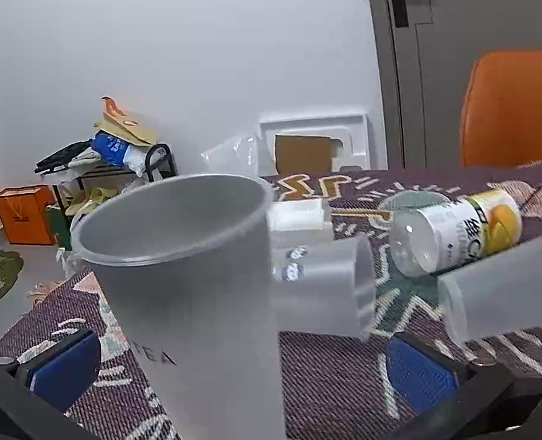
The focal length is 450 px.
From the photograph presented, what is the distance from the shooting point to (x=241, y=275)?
168 millimetres

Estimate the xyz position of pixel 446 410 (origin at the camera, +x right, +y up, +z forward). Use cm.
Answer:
(3.2, -3.4, 7.2)

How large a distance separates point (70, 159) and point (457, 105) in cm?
176.2

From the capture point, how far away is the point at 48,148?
2267 mm

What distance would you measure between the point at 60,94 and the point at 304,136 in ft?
4.213

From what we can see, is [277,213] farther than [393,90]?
No

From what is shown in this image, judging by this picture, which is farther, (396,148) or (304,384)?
(396,148)

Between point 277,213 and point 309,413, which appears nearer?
point 309,413

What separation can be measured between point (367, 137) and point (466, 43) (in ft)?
1.900

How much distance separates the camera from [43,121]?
219.0cm

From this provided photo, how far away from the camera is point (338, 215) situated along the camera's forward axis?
56.1 centimetres

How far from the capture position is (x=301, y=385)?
32.3 cm

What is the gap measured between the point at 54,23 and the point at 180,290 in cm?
229.2

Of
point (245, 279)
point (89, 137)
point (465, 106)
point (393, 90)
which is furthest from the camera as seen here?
point (89, 137)

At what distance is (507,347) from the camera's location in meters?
0.310

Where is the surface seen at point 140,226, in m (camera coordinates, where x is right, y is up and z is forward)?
(-0.062, -0.003, 0.207)

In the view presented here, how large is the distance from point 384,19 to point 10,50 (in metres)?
1.911

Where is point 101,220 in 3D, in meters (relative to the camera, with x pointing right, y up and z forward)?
(-0.076, 0.000, 0.193)

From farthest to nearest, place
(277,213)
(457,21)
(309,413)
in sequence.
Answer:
(457,21) > (277,213) > (309,413)

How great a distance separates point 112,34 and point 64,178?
735 millimetres

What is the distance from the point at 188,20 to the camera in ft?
5.911

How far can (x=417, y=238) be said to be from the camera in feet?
1.329

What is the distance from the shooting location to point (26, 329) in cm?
43.1
